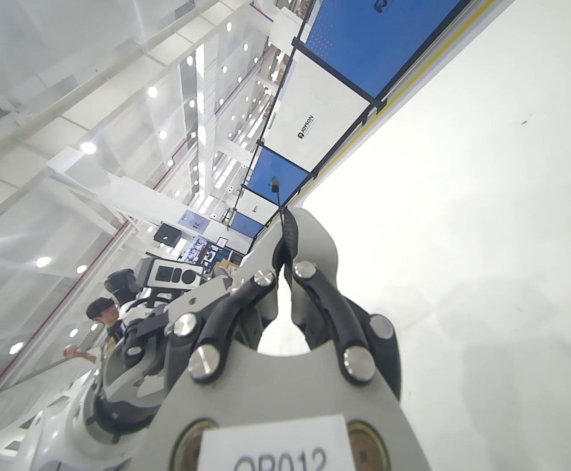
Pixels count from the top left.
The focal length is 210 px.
pixel <507, 285> range from camera = 13 cm
pixel <184, 196> or pixel <130, 110> farther away = pixel <184, 196>
camera-nearest of pixel <361, 104> and pixel <252, 18> = pixel <361, 104>
pixel <227, 48> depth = 702 cm
pixel <237, 26> depth from viewpoint = 704 cm
pixel <184, 196> to pixel <237, 26> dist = 631 cm
